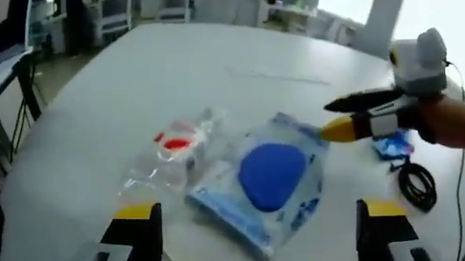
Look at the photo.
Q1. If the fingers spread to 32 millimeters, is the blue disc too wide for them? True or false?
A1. true

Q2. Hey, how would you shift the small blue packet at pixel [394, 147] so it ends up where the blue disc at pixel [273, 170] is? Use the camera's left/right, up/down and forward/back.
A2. left: 270 millimeters, down: 7 millimeters and back: 89 millimeters

